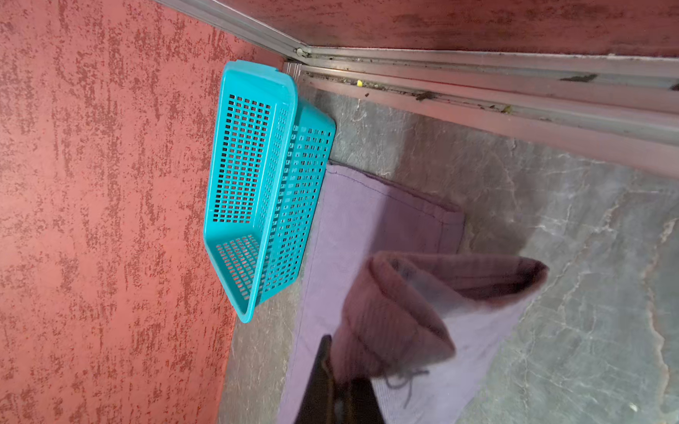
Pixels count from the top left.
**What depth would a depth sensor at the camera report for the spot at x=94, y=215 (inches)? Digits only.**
17.3

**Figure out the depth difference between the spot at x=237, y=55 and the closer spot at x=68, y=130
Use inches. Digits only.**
4.1

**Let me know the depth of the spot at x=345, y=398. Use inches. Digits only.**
2.8

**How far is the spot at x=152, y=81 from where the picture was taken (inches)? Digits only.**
16.5

